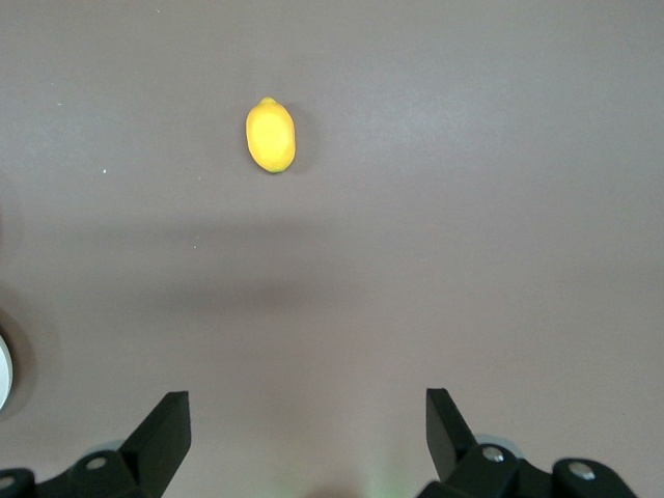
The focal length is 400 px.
the lemon located at 271,127 distance (gripper tips) ... 38.0 cm
